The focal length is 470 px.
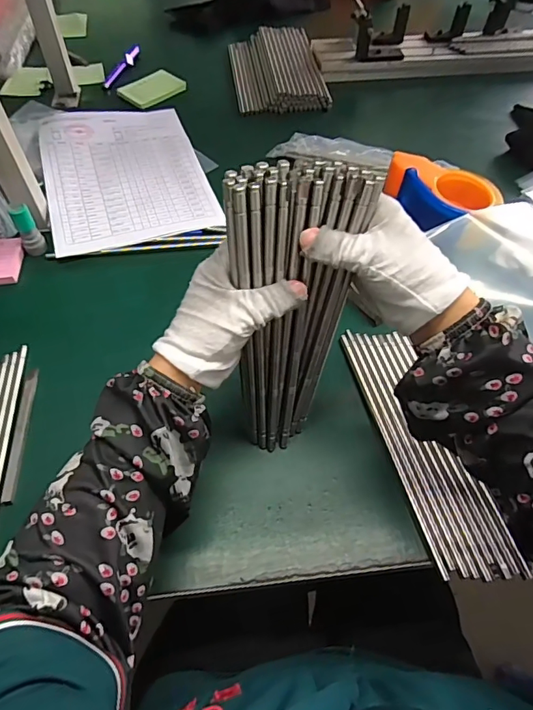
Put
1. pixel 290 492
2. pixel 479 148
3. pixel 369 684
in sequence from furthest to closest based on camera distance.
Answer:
pixel 479 148 > pixel 290 492 > pixel 369 684

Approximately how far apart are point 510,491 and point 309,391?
0.169 m

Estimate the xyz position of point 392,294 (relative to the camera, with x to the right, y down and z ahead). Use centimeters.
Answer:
(8.2, -4.0, 30.4)

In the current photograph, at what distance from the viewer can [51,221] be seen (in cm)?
58.1

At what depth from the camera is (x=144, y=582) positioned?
1.012 feet

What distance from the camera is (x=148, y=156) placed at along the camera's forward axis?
67.1 cm

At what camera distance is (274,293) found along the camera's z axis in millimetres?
320

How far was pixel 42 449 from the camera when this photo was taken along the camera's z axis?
561 millimetres

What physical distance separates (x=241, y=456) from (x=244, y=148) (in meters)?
0.476

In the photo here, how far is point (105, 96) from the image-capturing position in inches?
30.06

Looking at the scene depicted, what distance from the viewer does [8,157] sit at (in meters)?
0.500

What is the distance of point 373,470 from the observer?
0.429 meters

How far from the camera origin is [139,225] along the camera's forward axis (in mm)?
591

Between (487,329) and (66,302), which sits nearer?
(487,329)

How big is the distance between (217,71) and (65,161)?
0.335 metres

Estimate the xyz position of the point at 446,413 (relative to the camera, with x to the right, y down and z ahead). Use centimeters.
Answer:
(12.1, 3.9, 31.7)

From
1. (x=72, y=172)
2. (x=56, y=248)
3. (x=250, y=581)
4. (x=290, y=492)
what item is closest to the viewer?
(x=250, y=581)

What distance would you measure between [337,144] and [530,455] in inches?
20.60

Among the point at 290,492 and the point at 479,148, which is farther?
the point at 479,148

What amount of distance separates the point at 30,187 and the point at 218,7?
0.620m

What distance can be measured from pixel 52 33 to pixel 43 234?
0.343 meters

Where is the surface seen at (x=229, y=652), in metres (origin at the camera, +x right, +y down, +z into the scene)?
(-0.035, 0.278, 0.447)
